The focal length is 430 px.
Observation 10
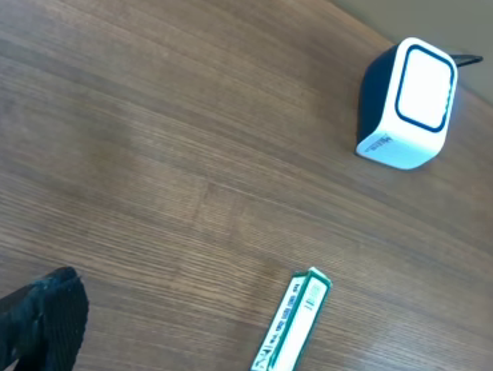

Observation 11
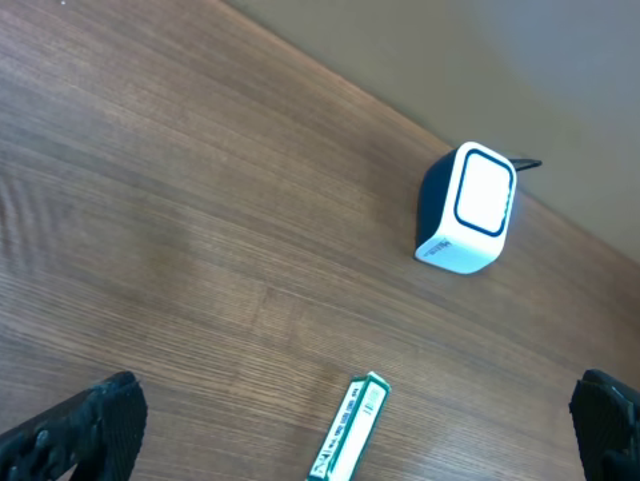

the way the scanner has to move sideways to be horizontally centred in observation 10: left.
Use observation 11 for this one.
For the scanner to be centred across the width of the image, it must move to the left.
